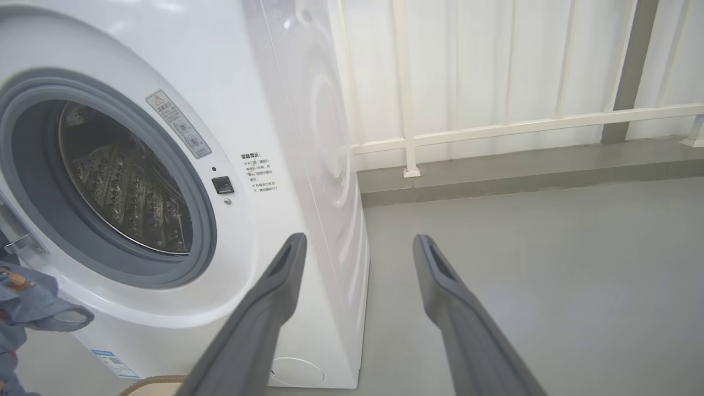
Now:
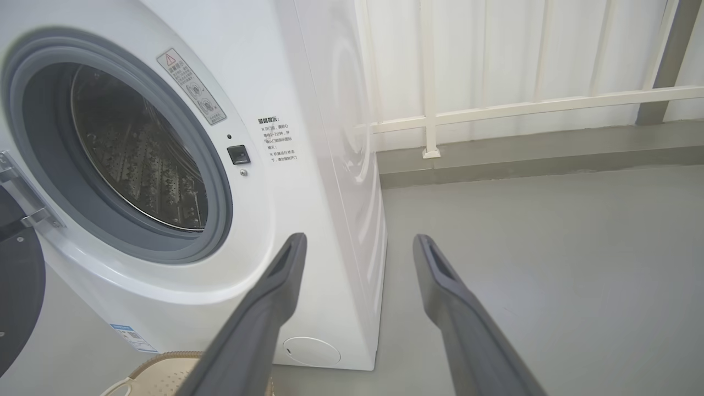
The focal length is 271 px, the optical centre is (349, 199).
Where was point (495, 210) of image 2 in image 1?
[472, 227]
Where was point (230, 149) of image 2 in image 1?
[214, 180]
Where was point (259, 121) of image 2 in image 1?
[242, 156]
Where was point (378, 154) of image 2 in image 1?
[359, 173]
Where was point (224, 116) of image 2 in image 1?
[209, 151]
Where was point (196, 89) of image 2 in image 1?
[183, 126]
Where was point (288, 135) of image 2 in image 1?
[269, 169]
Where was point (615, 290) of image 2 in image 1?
[583, 302]
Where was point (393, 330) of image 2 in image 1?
[375, 347]
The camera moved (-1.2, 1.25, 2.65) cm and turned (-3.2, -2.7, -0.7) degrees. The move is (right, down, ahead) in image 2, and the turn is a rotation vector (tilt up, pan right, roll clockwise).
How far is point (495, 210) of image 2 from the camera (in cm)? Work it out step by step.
Match in image 1: (472, 227)
Lens distortion: small
Without the rotation = (472, 227) rotated by (3.2, 2.7, 0.7) degrees = (487, 214)
Disparity in x = 487 − 495 = -8 px, too small to triangulate
Estimated depth ≈ 83.4 cm
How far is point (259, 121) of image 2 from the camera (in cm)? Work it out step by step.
Match in image 1: (242, 156)
Lens distortion: small
Without the rotation = (242, 156) rotated by (3.2, 2.7, 0.7) degrees = (256, 140)
Disparity in y = 140 − 121 = 19 px
Pixels from centre = 140 − 199 = -59 px
Depth = (focal length × move down − pixels from centre × move ahead) / disparity = (271 × 1.25 − (-59) × 2.65) / 19 = (338.75 − (-156.35)) / 19 = 495.1 / 19 = 26.1 cm
